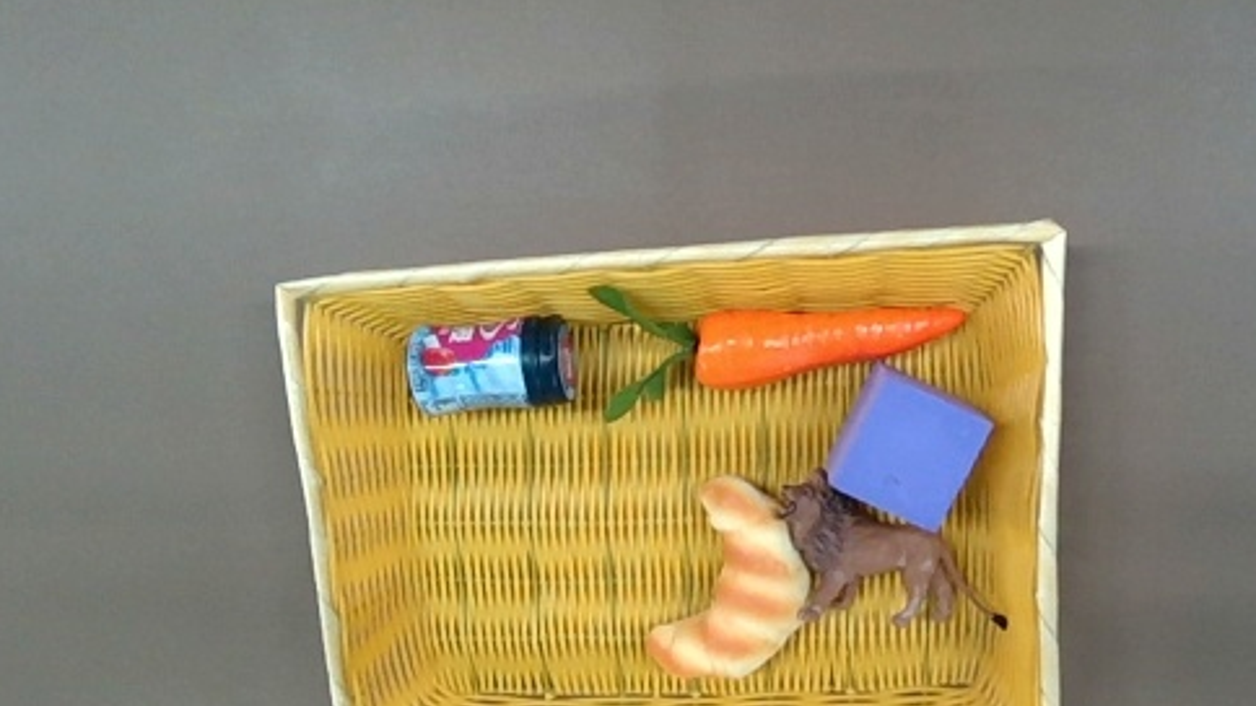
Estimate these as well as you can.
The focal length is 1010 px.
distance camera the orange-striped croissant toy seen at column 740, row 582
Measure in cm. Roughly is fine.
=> About 54 centimetres.
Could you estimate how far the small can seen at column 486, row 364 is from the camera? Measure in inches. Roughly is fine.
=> About 20 inches.
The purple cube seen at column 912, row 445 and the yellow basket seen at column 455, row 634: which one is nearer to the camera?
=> The purple cube.
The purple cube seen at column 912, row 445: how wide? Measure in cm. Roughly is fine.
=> About 7 centimetres.
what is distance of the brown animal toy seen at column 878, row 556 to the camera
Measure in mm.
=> About 534 millimetres.
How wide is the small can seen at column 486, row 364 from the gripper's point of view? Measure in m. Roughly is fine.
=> About 0.04 metres.
